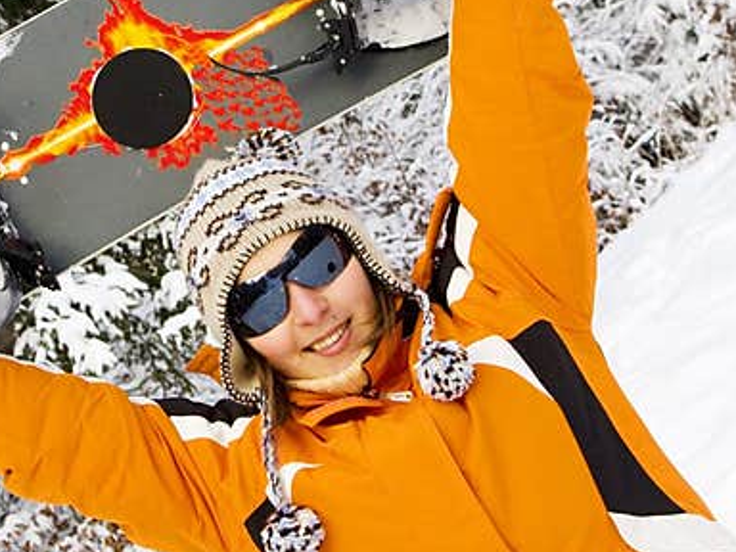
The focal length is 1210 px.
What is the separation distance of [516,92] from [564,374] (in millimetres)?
444

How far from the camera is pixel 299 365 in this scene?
6.43ft

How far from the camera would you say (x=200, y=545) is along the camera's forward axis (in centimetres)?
208

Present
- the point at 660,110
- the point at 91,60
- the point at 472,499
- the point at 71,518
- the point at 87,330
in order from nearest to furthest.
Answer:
the point at 472,499 → the point at 91,60 → the point at 87,330 → the point at 71,518 → the point at 660,110

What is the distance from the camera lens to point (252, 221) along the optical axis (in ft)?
6.38

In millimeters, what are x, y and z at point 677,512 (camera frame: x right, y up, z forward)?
(457, -351, 1892)

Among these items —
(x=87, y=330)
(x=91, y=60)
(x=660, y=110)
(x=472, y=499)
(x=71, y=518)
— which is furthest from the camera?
(x=660, y=110)

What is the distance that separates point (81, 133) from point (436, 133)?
454 centimetres

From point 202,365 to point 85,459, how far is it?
0.26 metres

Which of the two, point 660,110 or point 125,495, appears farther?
point 660,110

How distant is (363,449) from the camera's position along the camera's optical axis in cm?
189

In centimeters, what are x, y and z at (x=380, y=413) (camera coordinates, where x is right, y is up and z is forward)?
(2, -21, 192)

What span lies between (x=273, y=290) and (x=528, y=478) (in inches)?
19.0

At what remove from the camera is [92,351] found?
4821mm

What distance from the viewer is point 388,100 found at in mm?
7706

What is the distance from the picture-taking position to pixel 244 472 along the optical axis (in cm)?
203

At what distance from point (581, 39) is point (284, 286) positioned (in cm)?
623

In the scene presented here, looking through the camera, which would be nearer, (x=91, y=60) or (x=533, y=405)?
(x=533, y=405)

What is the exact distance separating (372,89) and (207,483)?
1422 mm

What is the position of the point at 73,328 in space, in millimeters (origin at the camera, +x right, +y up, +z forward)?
(-1205, -218, 4880)

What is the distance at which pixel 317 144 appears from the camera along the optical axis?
7428mm

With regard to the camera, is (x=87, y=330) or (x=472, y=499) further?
(x=87, y=330)

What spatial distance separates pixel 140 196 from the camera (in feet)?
10.6
